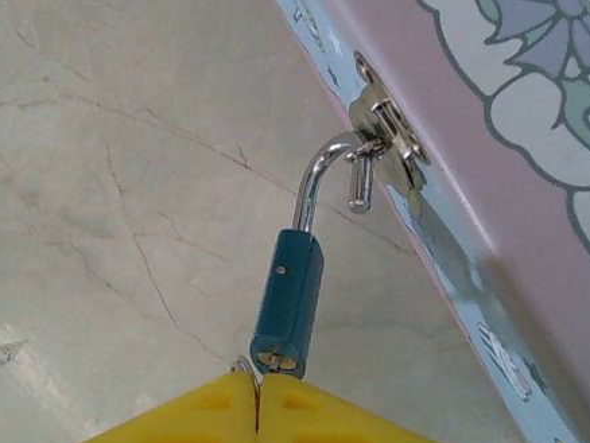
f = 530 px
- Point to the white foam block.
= No white foam block in this image.
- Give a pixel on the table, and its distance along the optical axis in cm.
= (0, 150), 16.6 centimetres
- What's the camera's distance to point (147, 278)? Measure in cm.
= 15.3
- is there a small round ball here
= No.
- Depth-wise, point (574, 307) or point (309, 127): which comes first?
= point (574, 307)
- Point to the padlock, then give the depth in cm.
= (288, 291), 9.4 centimetres
